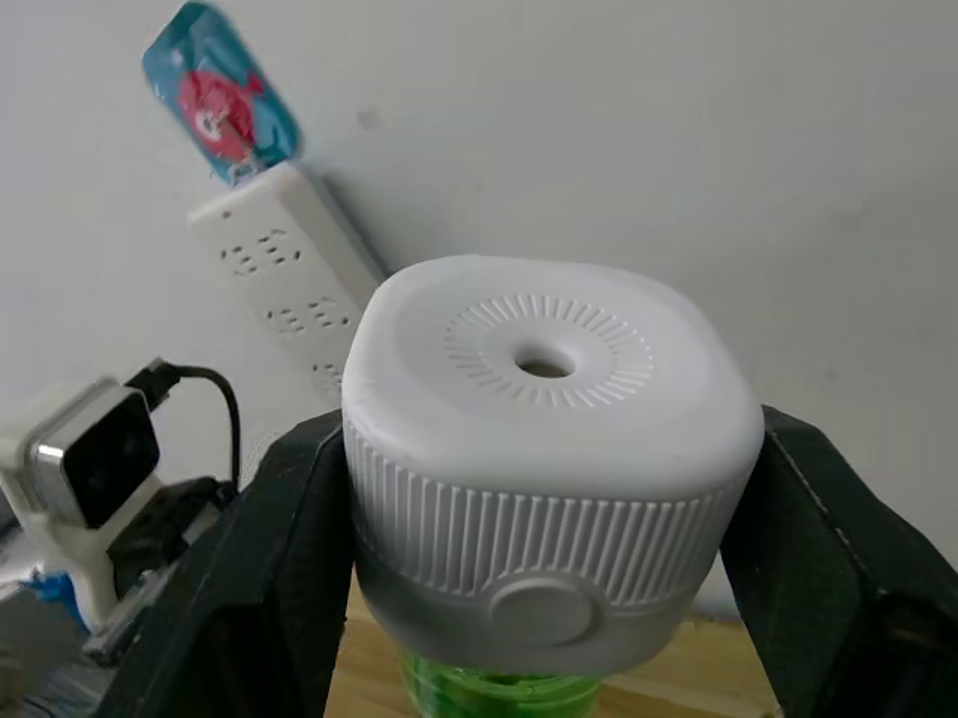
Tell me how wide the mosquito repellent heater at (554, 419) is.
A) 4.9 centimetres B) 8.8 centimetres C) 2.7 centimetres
A)

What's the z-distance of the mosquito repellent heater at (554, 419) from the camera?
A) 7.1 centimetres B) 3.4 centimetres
A)

